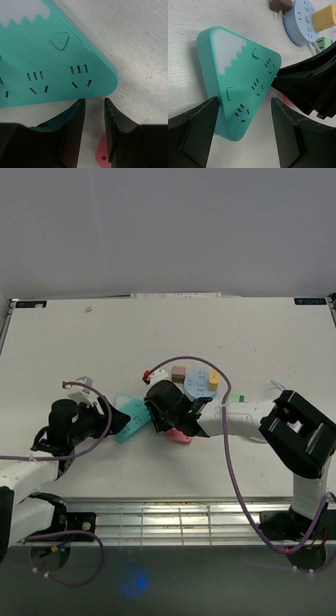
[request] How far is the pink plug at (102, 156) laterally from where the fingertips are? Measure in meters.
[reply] 0.009 to the right
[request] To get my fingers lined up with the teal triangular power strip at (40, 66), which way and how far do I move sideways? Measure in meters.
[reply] 0.048 to the left
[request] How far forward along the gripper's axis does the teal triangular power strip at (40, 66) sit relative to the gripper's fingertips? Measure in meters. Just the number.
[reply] 0.010
